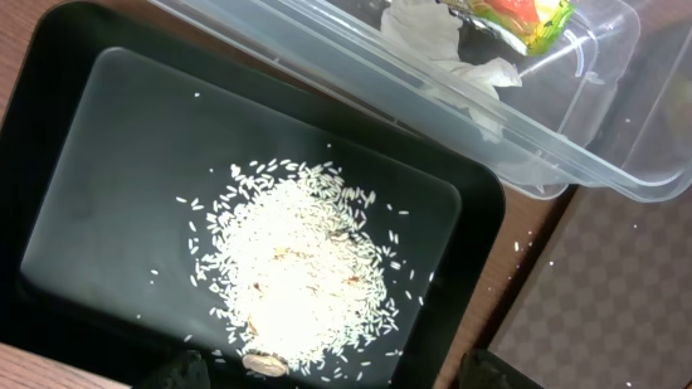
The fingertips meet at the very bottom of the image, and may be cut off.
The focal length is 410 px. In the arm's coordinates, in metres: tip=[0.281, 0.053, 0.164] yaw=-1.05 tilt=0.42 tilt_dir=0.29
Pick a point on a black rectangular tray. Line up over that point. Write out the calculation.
Black rectangular tray: at (3, 309)
Where the gripper would land: (303, 267)
Gap right in the image ≈ -0.176 m
Gap up in the image ≈ -0.022 m
Image right, in the arm's axes = (cos(yaw), sin(yaw)) = (cos(-1.05), sin(-1.05)) = (0.498, -0.867)
Image up, in the arm's axes = (-sin(yaw), cos(yaw)) = (0.867, 0.498)
Move = gap right × image right + gap up × image up = -0.176 × (0.498, -0.867) + (-0.022) × (0.867, 0.498) = (-0.107, 0.142) m
New position = tip + move = (0.281, 0.053) + (-0.107, 0.142) = (0.174, 0.195) m
Distance to move = √((-0.107)² + 0.142²) = 0.178 m
Lined up before moving (within 0.02 m)? 0.178 ≥ 0.02, so no
